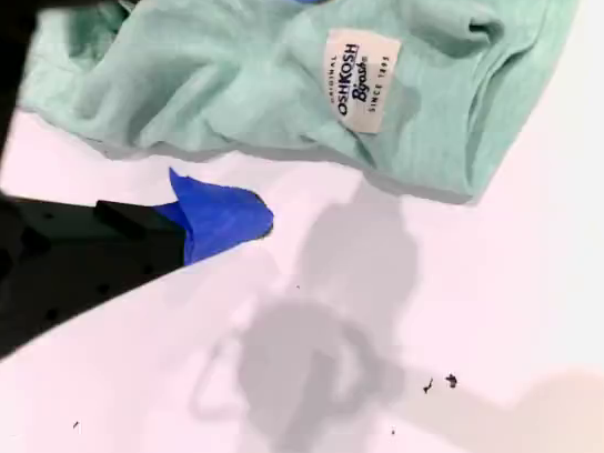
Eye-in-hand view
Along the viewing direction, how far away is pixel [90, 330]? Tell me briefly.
The distance between the lens and pixel [90, 330] is 211 millimeters.

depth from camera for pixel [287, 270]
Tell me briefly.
The camera depth at pixel [287, 270] is 166 millimeters.

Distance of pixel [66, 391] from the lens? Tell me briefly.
Looking through the camera, pixel [66, 391] is about 218 millimeters away.

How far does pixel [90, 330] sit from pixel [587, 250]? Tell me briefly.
Pixel [587, 250] and pixel [90, 330] are 209 millimeters apart.

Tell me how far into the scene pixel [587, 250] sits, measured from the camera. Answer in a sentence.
The estimated depth of pixel [587, 250] from the camera is 116 millimeters.

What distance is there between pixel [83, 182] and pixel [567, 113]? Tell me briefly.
Pixel [83, 182] and pixel [567, 113] are 207 millimeters apart.

